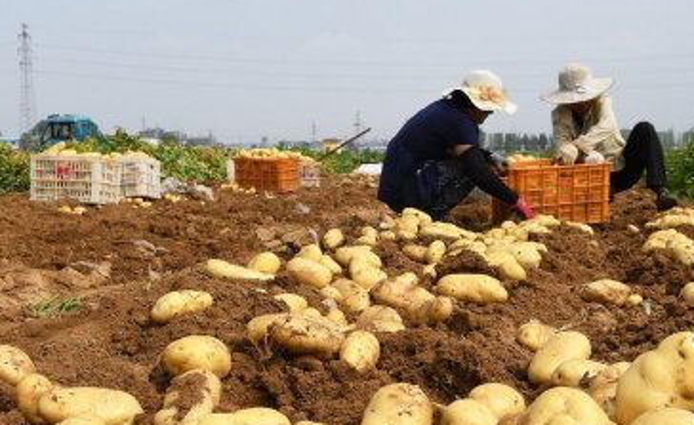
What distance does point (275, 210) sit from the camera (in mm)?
11696

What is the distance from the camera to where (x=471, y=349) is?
10.7 ft

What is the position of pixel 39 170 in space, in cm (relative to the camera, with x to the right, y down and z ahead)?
(-419, -57, 1236)

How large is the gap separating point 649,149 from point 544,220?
7.65ft

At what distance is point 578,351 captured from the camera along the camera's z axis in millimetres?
3233

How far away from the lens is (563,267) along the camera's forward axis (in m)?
5.58

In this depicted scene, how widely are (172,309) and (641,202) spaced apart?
20.9 feet

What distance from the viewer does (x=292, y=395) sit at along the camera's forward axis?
324 centimetres

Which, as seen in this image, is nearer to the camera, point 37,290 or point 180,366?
point 180,366

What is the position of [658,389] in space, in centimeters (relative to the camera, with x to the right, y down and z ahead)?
(90, 51, 257)

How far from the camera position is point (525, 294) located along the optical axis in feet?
15.9

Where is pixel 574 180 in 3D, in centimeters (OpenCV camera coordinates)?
(201, -28, 795)

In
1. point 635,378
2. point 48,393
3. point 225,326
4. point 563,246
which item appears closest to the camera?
point 635,378

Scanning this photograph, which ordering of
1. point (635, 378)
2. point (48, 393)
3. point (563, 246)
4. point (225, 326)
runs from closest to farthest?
point (635, 378) → point (48, 393) → point (225, 326) → point (563, 246)

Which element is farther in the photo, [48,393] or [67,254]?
[67,254]

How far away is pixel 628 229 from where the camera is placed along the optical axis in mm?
7102

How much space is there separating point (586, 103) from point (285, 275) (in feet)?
16.8

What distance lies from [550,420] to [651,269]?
3233 millimetres

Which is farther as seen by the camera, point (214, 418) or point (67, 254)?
point (67, 254)

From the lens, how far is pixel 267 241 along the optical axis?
876 centimetres

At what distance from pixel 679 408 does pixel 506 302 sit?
2.29 metres

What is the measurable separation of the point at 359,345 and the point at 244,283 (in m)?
1.51

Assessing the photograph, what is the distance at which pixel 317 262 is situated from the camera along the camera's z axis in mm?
5202
